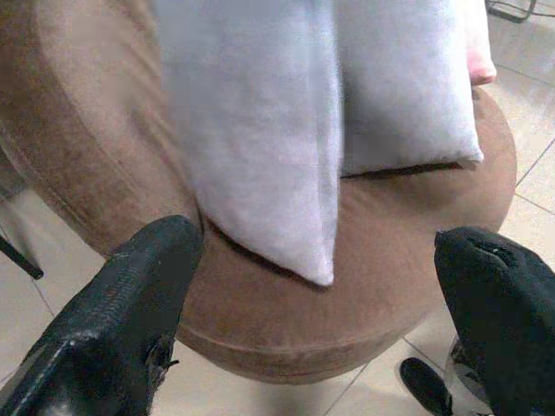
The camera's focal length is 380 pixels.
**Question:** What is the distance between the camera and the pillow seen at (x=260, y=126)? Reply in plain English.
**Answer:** Relative to the camera, the pillow seen at (x=260, y=126) sits at a depth of 35.3 centimetres.

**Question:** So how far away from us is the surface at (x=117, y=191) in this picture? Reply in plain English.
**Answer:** The range from the camera to the surface at (x=117, y=191) is 41.9 centimetres.

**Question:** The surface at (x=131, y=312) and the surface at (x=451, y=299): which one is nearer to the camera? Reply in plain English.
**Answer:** Of the surface at (x=131, y=312) and the surface at (x=451, y=299), the one in front from the camera's view is the surface at (x=131, y=312).

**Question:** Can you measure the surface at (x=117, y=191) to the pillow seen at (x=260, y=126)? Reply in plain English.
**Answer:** The distance from the surface at (x=117, y=191) to the pillow seen at (x=260, y=126) is 18.4 centimetres.

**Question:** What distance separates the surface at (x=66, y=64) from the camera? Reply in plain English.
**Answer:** As far as I can tell, the surface at (x=66, y=64) is 42.9 centimetres from the camera.

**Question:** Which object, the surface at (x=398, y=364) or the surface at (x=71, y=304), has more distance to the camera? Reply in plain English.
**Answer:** Of the surface at (x=398, y=364) and the surface at (x=71, y=304), the camera is farther from the surface at (x=398, y=364).

